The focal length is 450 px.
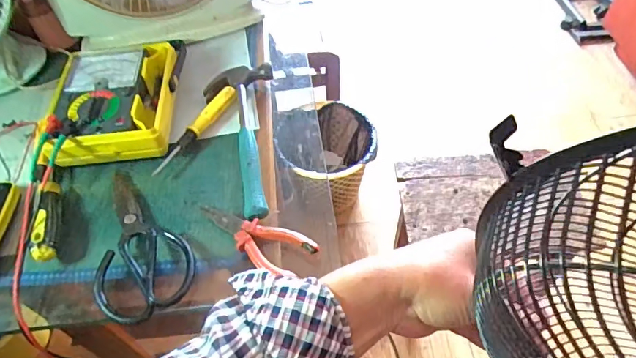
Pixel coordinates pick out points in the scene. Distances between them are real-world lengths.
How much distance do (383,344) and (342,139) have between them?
0.492 meters

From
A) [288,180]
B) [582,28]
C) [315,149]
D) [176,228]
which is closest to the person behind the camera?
[176,228]

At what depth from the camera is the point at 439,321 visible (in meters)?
0.343

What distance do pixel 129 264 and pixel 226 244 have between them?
3.89 inches

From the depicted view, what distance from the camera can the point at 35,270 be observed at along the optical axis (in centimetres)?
42.0

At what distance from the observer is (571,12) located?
1.469 meters

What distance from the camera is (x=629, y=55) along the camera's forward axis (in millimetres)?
1320

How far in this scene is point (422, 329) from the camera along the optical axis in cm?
34.9

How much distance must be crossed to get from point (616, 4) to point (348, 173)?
3.092 feet

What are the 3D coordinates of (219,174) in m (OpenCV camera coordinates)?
(-0.115, -0.005, 0.523)

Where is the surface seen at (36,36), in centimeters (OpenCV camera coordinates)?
(-35.9, -18.1, 55.5)

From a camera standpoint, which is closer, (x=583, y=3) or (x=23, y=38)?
(x=23, y=38)

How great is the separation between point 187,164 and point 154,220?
85 mm

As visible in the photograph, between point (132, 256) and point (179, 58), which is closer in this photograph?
point (132, 256)

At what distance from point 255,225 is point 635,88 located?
139.9cm

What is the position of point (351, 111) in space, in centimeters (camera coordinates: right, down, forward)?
(7.9, -16.1, 107.6)

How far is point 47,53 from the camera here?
22.36 inches

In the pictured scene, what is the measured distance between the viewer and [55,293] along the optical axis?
43.1cm

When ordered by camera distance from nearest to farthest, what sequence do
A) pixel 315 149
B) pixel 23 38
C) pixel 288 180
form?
pixel 23 38
pixel 288 180
pixel 315 149

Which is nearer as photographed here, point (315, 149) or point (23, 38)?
point (23, 38)

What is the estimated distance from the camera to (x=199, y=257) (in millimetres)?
471

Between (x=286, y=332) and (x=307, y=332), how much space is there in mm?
14

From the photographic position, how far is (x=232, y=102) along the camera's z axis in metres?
0.561
